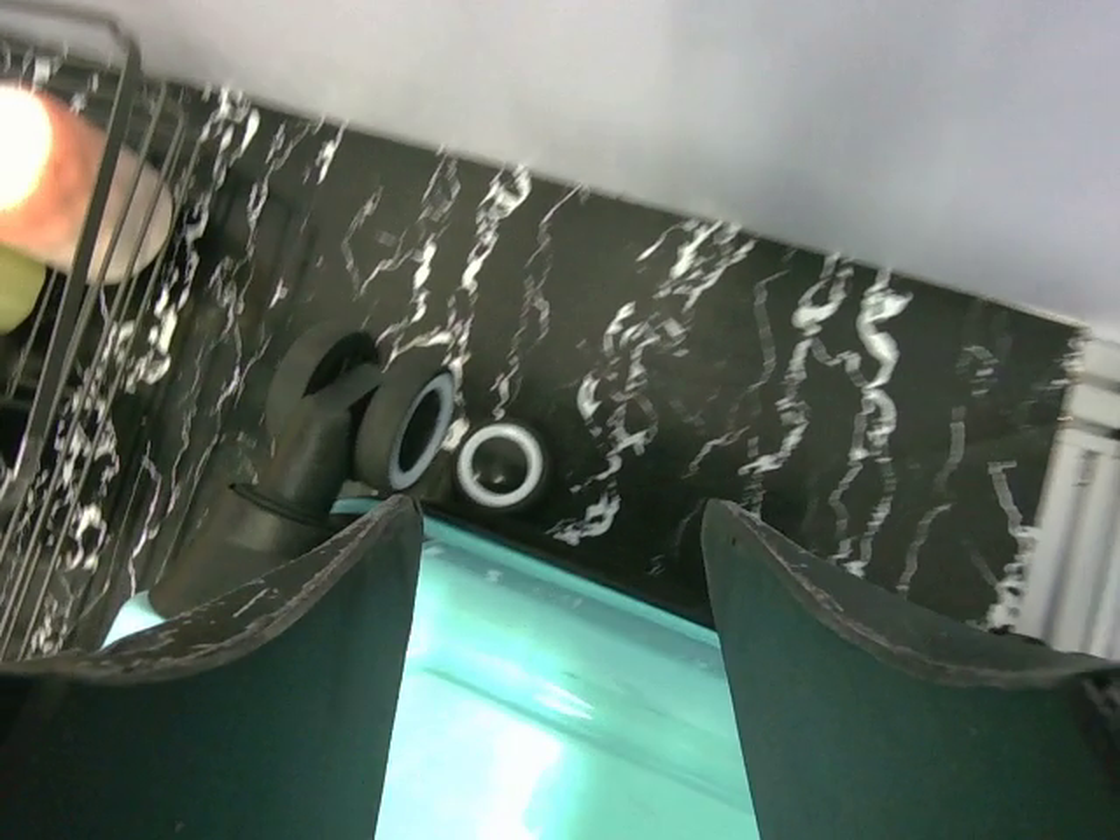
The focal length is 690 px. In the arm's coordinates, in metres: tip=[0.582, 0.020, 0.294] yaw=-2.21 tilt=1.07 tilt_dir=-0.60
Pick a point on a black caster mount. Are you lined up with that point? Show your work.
Black caster mount: pixel (347, 419)
Spot straight below the gripper: (597, 548)
Error right in the image ≈ -0.074 m
Error up in the image ≈ 0.036 m
Image right, in the arm's axes = (cos(yaw), sin(yaw)) = (cos(-2.21), sin(-2.21)) = (-0.597, -0.803)
Image up, in the arm's axes = (-sin(yaw), cos(yaw)) = (0.803, -0.597)
Move = error right * image right + error up * image up = -0.074 * (-0.597, -0.803) + 0.036 * (0.803, -0.597) = (0.073, 0.038) m
Goal = tip + move = (0.582, 0.020) + (0.073, 0.038) = (0.655, 0.058) m
Distance to move = sqrt(0.073^2 + 0.038^2) = 0.082 m
Lined up (within 0.02 m)? 0.082 >= 0.02, so no
